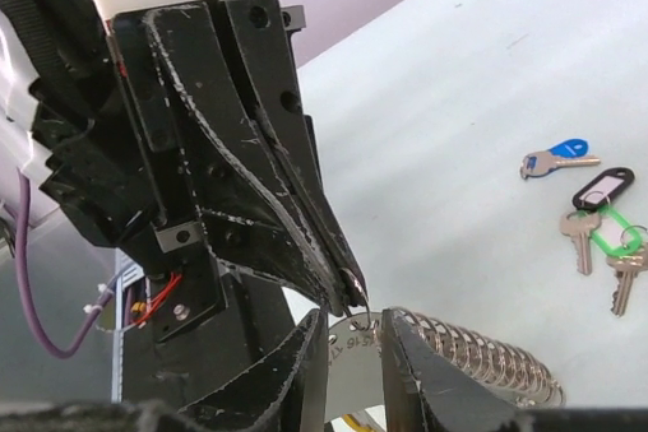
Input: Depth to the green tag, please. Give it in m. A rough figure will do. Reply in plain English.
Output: About 0.31 metres.
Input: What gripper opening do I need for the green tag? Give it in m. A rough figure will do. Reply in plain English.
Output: 0.03 metres, roughly.
